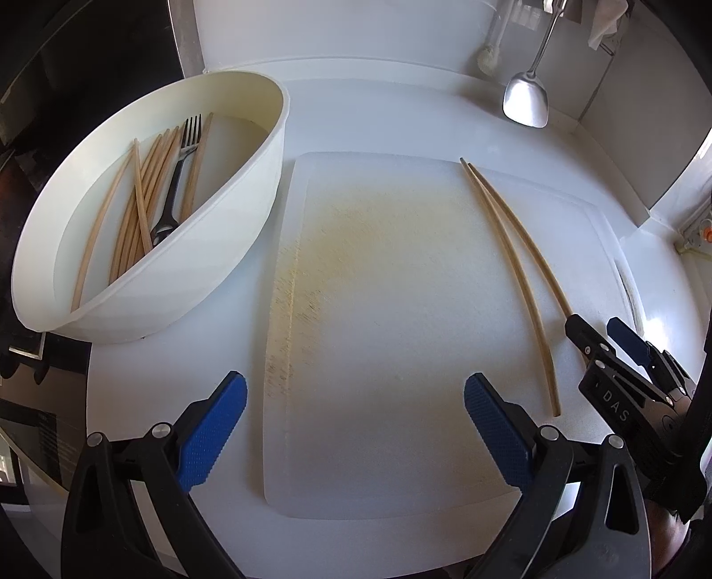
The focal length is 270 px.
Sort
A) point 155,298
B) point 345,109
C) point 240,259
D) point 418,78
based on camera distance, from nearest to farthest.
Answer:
point 155,298, point 240,259, point 345,109, point 418,78

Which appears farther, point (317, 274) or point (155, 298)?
point (317, 274)

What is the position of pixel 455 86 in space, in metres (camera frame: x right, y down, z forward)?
(0.171, -0.364, 0.341)

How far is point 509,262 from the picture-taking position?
0.611 feet

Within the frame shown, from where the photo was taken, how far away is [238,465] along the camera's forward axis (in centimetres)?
12.4

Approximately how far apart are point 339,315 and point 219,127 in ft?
0.785

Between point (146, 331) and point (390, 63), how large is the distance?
471mm

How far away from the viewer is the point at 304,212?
0.626 ft

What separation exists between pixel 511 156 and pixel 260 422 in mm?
378

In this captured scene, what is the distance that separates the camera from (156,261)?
3.76 inches

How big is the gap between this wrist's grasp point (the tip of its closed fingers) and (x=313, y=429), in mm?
42

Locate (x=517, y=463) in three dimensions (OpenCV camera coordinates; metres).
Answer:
(0.047, 0.048, 0.059)

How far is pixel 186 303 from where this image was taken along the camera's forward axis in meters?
0.142

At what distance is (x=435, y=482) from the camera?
4.83 inches

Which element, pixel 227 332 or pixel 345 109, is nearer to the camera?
pixel 227 332

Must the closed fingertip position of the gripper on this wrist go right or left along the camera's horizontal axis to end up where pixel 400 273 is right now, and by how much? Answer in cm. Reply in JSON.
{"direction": "right", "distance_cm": 2.9}

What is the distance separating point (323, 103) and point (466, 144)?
0.611 feet

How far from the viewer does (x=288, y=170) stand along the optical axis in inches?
8.56

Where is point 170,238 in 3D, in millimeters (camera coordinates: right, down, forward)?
(-80, -26, 96)

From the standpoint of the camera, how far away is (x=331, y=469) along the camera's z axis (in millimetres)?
124

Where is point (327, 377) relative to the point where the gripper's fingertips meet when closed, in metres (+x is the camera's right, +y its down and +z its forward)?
(-0.015, 0.008, 0.015)

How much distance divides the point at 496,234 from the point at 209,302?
0.221 meters

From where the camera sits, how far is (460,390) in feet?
0.475

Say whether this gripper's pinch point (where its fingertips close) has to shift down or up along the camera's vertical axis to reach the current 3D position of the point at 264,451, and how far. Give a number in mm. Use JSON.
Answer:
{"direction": "down", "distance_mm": 49}

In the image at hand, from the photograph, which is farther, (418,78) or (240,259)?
(418,78)

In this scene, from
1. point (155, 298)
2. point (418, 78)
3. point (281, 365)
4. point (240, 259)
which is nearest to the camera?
point (155, 298)

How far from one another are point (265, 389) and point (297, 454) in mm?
40
